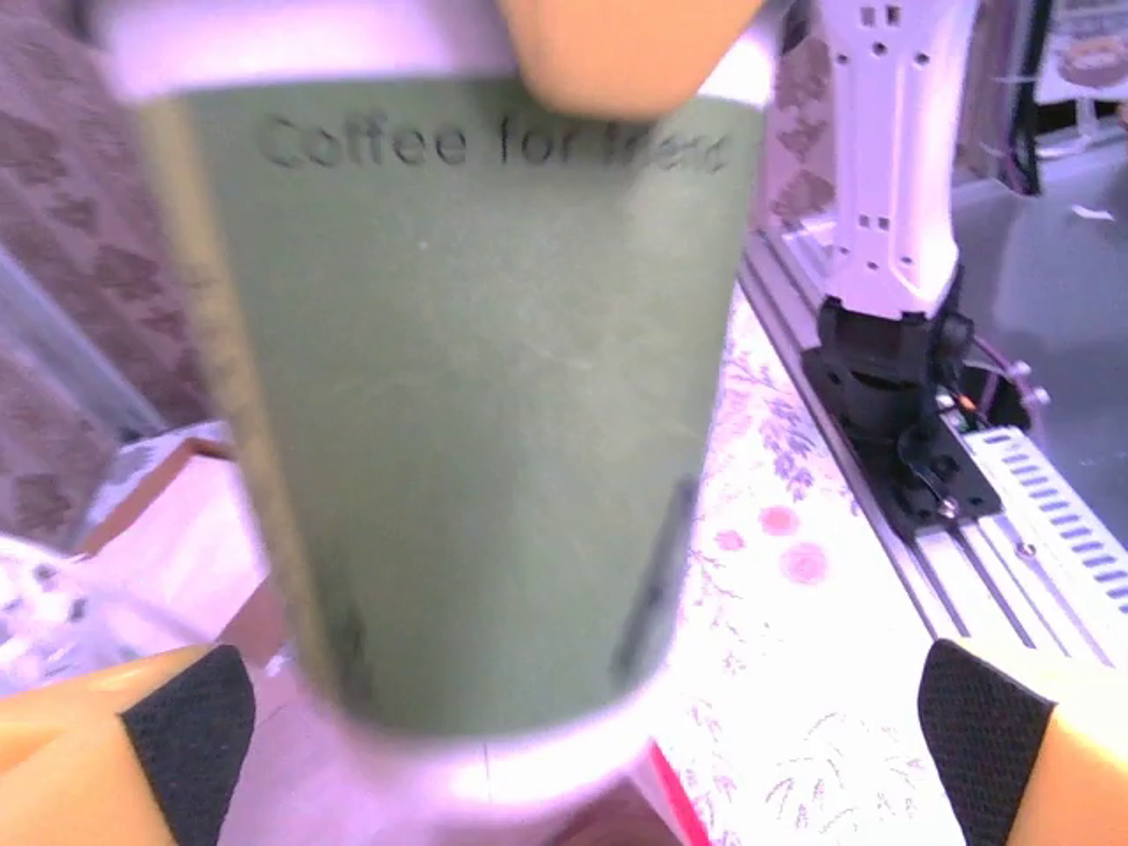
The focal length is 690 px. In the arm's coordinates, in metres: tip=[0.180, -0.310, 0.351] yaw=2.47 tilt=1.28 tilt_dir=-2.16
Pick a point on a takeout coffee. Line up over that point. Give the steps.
Takeout coffee: pixel (467, 406)
Going straight down, the gripper lands at: (583, 675)
Gap right in the image ≈ -0.001 m
Gap up in the image ≈ 0.011 m
Image right, in the arm's axes = (cos(yaw), sin(yaw)) = (cos(2.47), sin(2.47)) = (-0.783, 0.622)
Image up, in the arm's axes = (-sin(yaw), cos(yaw)) = (-0.622, -0.783)
Move = gap right × image right + gap up × image up = -0.001 × (-0.783, 0.622) + 0.011 × (-0.622, -0.783) = (-0.006, -0.009) m
New position = tip + move = (0.180, -0.310) + (-0.006, -0.009) = (0.174, -0.319) m
Length of the move = √((-0.006)² + (-0.009)²) = 0.011 m
Lined up to begin with (within 0.02 m)? 0.011 < 0.02, so yes
